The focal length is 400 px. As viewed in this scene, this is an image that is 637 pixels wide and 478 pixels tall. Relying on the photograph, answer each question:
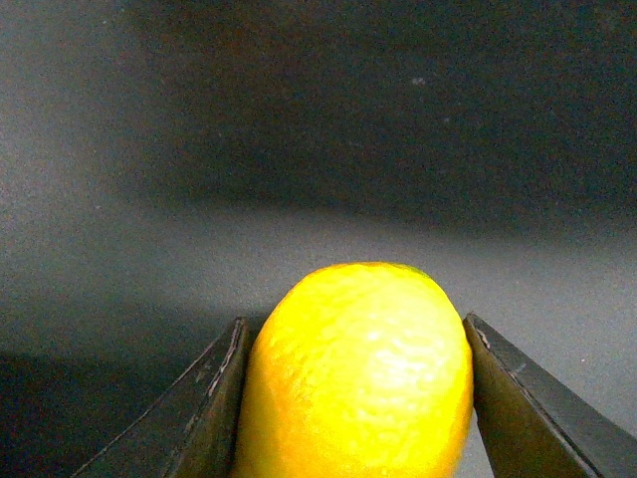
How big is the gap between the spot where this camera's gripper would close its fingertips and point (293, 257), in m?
0.039

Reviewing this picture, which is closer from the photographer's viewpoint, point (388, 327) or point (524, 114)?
point (388, 327)

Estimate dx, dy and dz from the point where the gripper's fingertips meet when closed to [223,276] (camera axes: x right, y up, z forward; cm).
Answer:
(-3.8, 1.2, 2.7)

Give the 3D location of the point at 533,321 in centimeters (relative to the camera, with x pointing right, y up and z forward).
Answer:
(7.2, -2.6, 13.2)

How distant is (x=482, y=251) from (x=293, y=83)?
8.9 centimetres

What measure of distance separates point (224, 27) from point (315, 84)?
3.9 cm

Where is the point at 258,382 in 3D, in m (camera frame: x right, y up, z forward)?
(-0.012, -0.029, 0.082)

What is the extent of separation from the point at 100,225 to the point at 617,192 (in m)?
0.182

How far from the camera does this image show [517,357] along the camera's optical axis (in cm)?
8.1

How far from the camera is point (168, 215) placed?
5.09 inches

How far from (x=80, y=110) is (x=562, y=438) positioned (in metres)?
0.160

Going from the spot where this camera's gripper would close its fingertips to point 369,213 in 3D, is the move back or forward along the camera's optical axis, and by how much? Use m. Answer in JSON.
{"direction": "forward", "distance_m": 0.036}

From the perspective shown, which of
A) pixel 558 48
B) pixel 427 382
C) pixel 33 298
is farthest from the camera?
pixel 558 48

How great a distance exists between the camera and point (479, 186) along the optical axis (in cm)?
14.1

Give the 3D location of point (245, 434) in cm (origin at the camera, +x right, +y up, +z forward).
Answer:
(-1.5, -3.9, 8.0)

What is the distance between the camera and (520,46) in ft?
0.504

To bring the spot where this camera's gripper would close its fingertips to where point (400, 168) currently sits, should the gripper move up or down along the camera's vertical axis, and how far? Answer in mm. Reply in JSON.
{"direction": "up", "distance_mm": 49}

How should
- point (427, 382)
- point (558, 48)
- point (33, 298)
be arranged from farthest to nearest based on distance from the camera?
point (558, 48), point (33, 298), point (427, 382)

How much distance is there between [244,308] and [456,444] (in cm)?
7.2

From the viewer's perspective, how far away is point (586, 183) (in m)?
0.144

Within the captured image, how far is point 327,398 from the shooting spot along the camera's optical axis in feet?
0.242

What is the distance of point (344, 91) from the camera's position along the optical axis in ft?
0.470

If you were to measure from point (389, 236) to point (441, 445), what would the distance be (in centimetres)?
7.3

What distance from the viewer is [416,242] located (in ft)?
0.446

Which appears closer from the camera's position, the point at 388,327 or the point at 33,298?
the point at 388,327

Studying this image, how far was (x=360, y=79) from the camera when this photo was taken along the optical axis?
0.145 m
